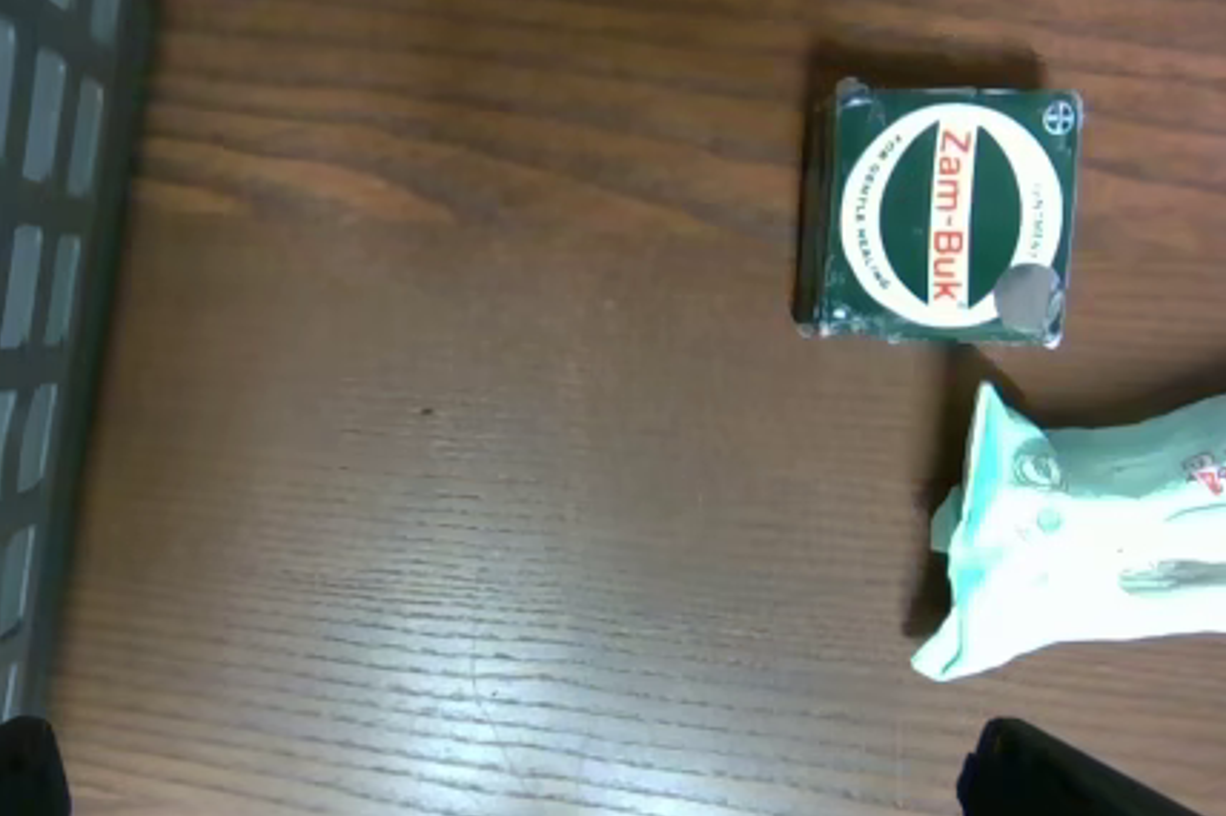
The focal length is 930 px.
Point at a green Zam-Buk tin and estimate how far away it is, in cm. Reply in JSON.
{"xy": [940, 190], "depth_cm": 23.1}
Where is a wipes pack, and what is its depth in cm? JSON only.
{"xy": [1201, 519], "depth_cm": 22.4}
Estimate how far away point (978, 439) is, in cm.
23.3
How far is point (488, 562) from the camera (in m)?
0.275
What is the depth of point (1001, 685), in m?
0.270
